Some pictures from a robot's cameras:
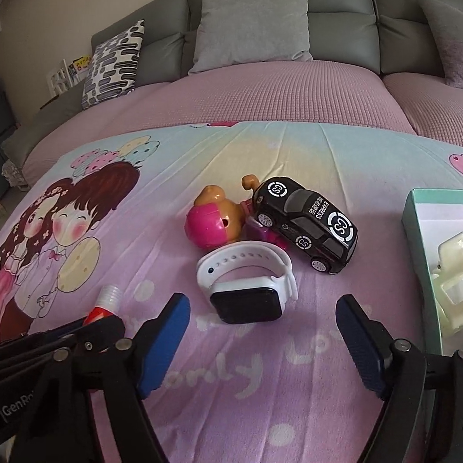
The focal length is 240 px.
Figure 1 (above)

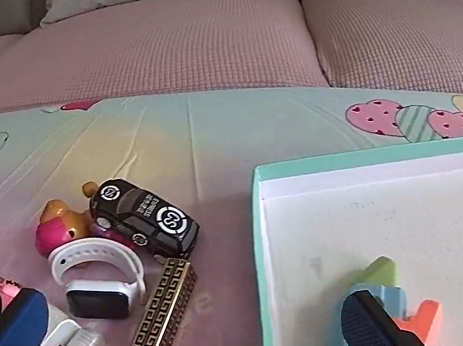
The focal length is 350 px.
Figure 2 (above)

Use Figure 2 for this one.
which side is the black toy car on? left
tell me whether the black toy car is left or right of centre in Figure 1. right
